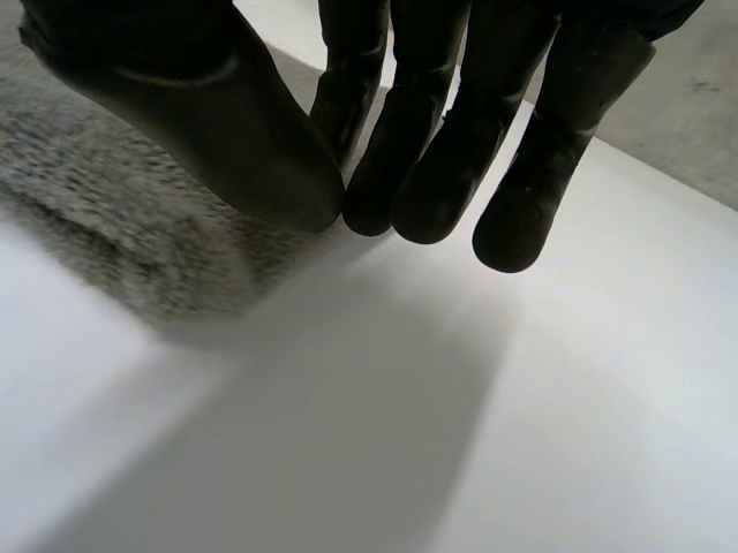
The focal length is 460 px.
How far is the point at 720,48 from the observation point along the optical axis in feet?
1.750

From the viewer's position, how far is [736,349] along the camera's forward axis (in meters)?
0.286

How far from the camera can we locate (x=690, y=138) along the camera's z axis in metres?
0.581

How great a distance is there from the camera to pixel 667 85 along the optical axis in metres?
0.571

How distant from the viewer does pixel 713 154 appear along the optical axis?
0.576 m

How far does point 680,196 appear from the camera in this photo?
21.39 inches

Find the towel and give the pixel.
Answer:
(104, 220)

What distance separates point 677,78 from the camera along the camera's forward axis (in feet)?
1.849

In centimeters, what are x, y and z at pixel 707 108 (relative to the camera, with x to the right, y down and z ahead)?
(42.7, -20.4, 56.0)

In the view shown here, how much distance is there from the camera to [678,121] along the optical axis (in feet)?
1.901
